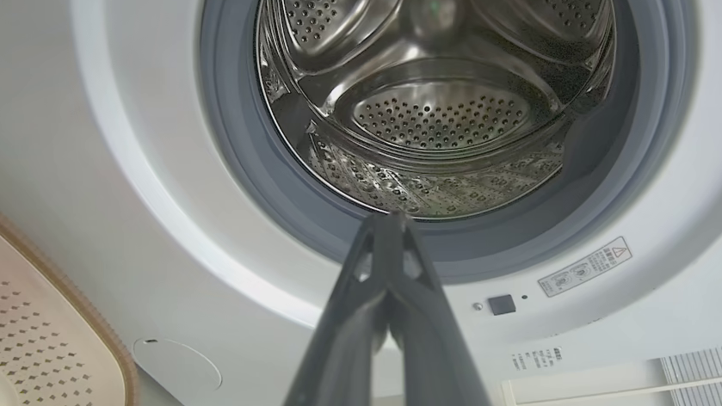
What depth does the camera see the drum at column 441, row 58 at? 0.654 m
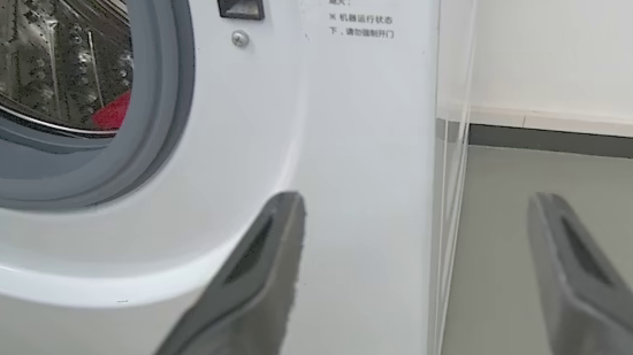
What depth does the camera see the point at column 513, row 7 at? 0.811 m
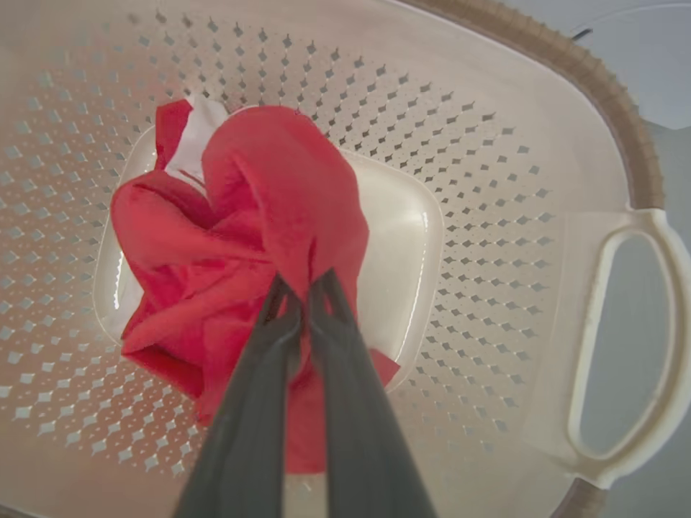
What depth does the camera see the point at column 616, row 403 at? 0.332 m
